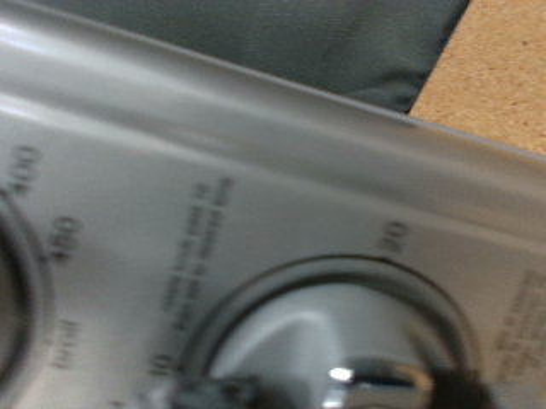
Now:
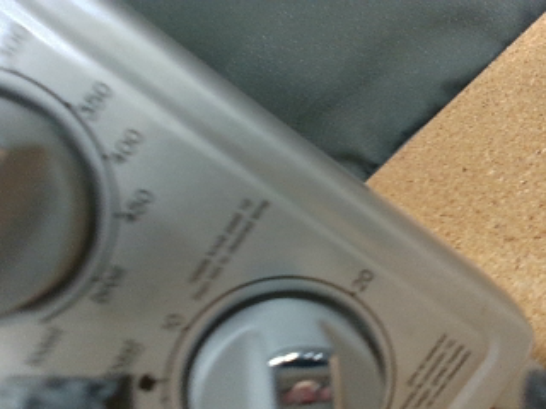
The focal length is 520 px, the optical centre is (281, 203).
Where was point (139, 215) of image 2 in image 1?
[69, 251]
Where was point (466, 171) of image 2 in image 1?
[527, 44]
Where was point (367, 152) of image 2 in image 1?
[411, 63]
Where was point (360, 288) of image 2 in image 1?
[393, 249]
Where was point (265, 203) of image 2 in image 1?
[226, 181]
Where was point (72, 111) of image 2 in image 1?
out of view
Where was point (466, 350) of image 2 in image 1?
out of view
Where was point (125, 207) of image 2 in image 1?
[48, 245]
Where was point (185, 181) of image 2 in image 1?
[110, 188]
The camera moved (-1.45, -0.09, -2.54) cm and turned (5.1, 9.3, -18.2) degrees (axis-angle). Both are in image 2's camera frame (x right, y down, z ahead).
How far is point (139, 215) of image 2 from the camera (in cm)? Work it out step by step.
Match in image 1: (69, 251)
Lens distortion: small
Without the rotation = (69, 251) rotated by (-5.1, -9.3, 18.2) degrees = (-51, 214)
Parallax in x = -51 - 139 = -190 px
Pixels from centre = -51 - 281 = -332 px
Depth = (focal length * move right - pixels from centre * move ahead) / parallax = (520 * (-1.45) - (-332) * (-2.54)) / (-190) = (-754 - 843.28) / (-190) = -1597.28 / (-190) = 8.4 cm
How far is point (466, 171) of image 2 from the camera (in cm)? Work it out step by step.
Match in image 1: (527, 44)
Lens distortion: small
Without the rotation = (527, 44) rotated by (-5.1, -9.3, 18.2) degrees = (455, 166)
Parallax in x = 455 - 466 = -11 px
Pixels from centre = 455 - 281 = 174 px
Depth = (focal length * move right - pixels from centre * move ahead) / parallax = (520 * (-1.45) - 174 * (-2.54)) / (-11) = (-754 - (-441.96)) / (-11) = -312.04 / (-11) = 28.4 cm
